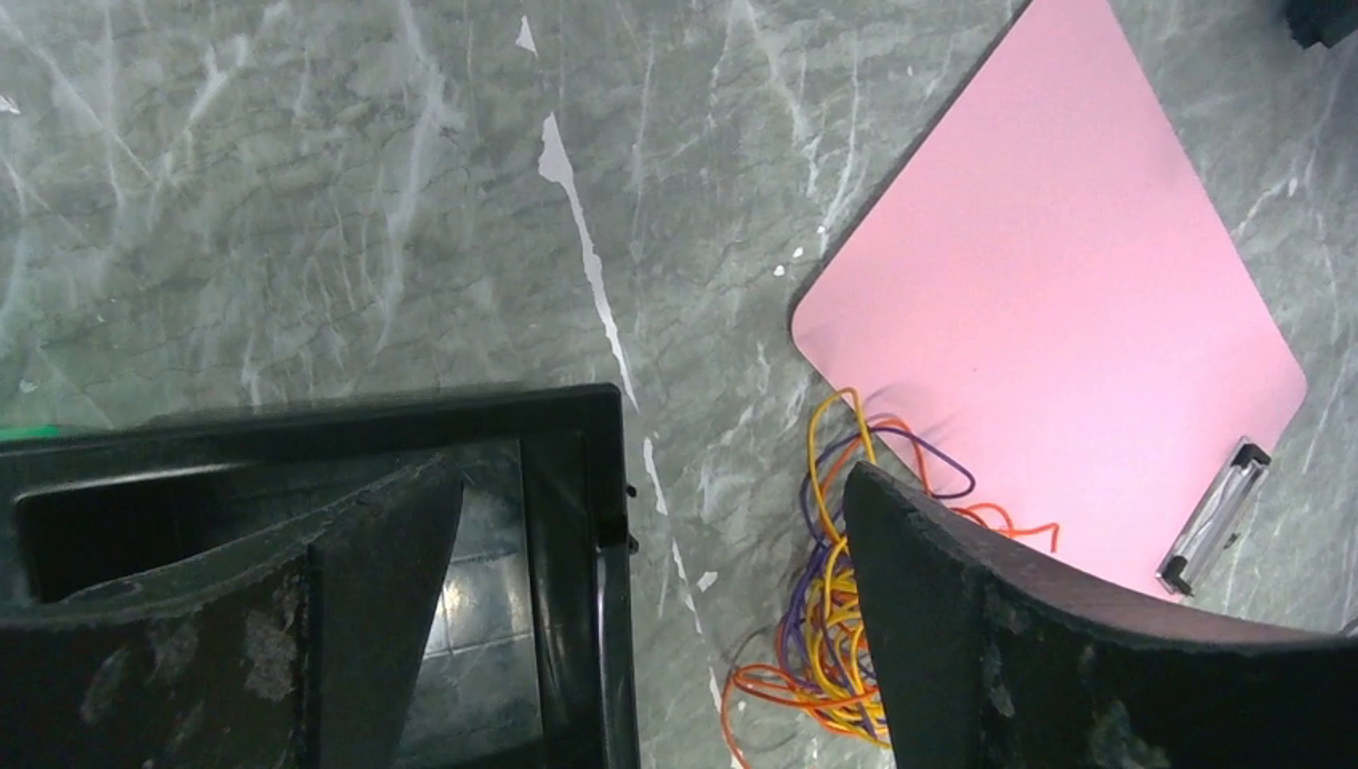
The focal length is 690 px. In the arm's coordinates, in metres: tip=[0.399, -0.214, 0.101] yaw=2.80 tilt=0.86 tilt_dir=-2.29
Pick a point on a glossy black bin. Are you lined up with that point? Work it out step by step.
Glossy black bin: pixel (210, 524)
Going straight down, the gripper lands at: (628, 457)
Error right in the picture ≈ -0.100 m
Error up in the picture ≈ -0.028 m
Picture right, in the arm's axes = (cos(yaw), sin(yaw)) = (cos(2.80), sin(2.80)) = (-0.942, 0.335)
Picture up, in the arm's axes = (-sin(yaw), cos(yaw)) = (-0.335, -0.942)
Move = error right · picture right + error up · picture up = -0.100 · (-0.942, 0.335) + (-0.028) · (-0.335, -0.942) = (0.104, -0.007) m
New position = tip + move = (0.399, -0.214) + (0.104, -0.007) = (0.503, -0.221) m
Distance to move = √(0.104² + (-0.007)²) = 0.104 m
Lined up (within 0.02 m)? 0.104 ≥ 0.02, so no
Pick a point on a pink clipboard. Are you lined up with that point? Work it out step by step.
Pink clipboard: pixel (1035, 313)
Going straight down, the gripper lands at: (628, 457)
Error right in the picture ≈ 0.223 m
Error up in the picture ≈ 0.036 m
Picture right, in the arm's axes = (cos(yaw), sin(yaw)) = (cos(2.80), sin(2.80)) = (-0.942, 0.335)
Picture up, in the arm's axes = (-sin(yaw), cos(yaw)) = (-0.335, -0.942)
Move = error right · picture right + error up · picture up = 0.223 · (-0.942, 0.335) + 0.036 · (-0.335, -0.942) = (-0.222, 0.041) m
New position = tip + move = (0.399, -0.214) + (-0.222, 0.041) = (0.177, -0.173) m
Distance to move = √((-0.222)² + 0.041²) = 0.226 m
Lined up (within 0.02 m)? 0.226 ≥ 0.02, so no
